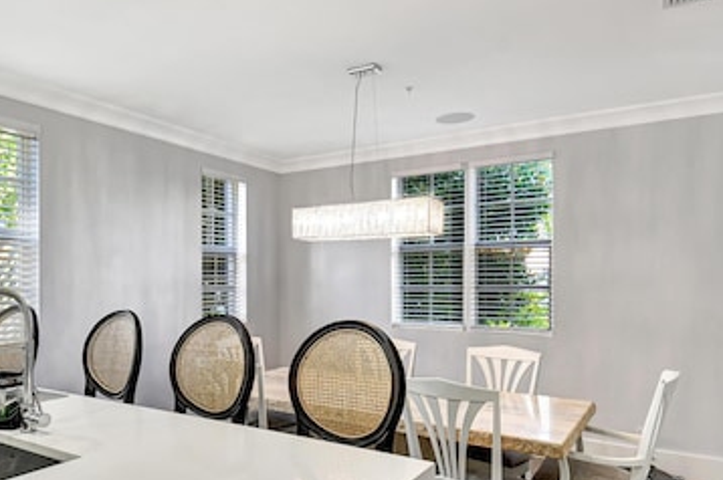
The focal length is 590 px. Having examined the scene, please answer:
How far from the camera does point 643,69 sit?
12.7ft

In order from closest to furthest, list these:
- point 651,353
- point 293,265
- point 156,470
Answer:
point 156,470, point 651,353, point 293,265

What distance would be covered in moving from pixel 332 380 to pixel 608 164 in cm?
350

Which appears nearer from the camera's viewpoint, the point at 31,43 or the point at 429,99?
the point at 31,43

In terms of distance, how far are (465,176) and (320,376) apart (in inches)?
139

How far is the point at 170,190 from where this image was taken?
15.2 ft

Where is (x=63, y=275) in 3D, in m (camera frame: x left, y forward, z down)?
(1.96, 3.64, 0.23)

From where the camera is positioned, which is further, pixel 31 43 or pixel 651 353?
pixel 651 353

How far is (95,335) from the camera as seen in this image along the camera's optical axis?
2624mm

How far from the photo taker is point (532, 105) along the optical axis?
177 inches

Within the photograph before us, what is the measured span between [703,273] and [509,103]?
1.73 meters

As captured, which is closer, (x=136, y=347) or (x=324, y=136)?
(x=136, y=347)

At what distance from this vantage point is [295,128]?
4.82m

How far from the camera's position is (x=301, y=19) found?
2885mm

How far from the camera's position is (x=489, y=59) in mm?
3554

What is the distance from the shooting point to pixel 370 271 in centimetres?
558

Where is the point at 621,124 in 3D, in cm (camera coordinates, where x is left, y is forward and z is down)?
(-180, 474, -81)

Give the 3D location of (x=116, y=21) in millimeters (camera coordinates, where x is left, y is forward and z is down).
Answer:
(1192, 2779, -1056)

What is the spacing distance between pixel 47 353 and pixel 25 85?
1685 millimetres

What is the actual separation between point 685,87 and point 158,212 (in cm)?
368

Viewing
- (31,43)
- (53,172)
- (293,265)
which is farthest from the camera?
(293,265)

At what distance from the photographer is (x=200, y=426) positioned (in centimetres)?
169

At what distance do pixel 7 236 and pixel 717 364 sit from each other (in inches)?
185
